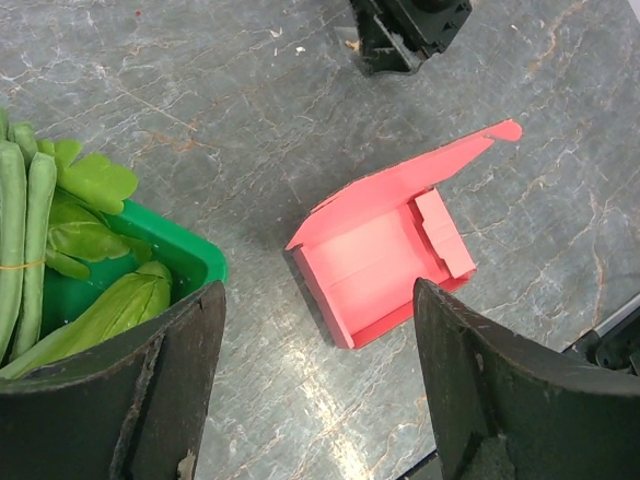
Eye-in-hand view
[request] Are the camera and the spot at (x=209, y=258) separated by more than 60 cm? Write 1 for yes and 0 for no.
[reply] 0
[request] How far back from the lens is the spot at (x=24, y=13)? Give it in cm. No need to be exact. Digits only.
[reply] 30
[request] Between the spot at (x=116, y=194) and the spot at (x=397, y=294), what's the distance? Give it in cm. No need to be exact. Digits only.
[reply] 22
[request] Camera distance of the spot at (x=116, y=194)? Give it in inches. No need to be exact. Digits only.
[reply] 9
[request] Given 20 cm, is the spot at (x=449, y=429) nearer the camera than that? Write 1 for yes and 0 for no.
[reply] 1
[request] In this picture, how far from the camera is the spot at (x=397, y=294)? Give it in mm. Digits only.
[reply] 354
